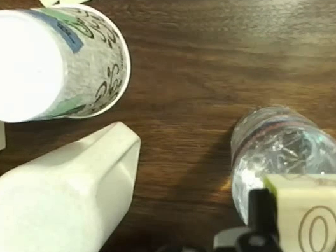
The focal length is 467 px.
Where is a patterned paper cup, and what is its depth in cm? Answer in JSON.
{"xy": [88, 66], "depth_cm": 29.6}
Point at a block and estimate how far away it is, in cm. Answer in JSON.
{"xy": [322, 232], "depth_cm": 16.0}
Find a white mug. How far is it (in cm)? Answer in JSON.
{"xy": [39, 220], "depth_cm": 29.1}
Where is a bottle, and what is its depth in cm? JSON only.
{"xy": [288, 149], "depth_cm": 22.5}
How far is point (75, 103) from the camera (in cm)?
30.0
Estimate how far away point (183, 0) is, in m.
0.363
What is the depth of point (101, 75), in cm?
32.1
